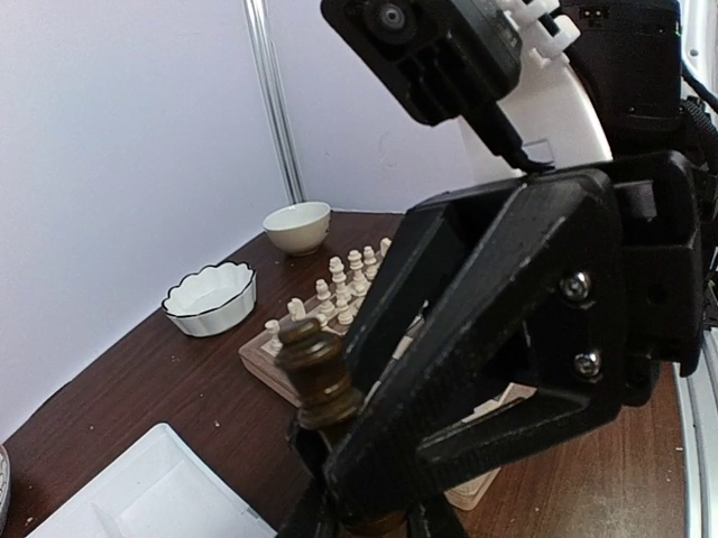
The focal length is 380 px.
- Please state the horizontal and vertical adjustment that aligns the gripper's axis with the white divided tray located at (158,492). Report lengths in mm. A rough figure will do.
- 189 mm to the left and 192 mm down to line up with the white divided tray.
- By how much, and which way, is the round-headed dark turned-wood chessman off to the side of the gripper in mm? A rough figure will do.
- About 12 mm to the left, I think.
- Tell me how much farther the gripper must advance to line up with the white divided tray. Report lengths in mm. A rough figure will do.
- About 97 mm along the axis.
- Camera distance of the round-headed dark turned-wood chessman in mm? A rough figure will do.
- Depth: 65 mm.
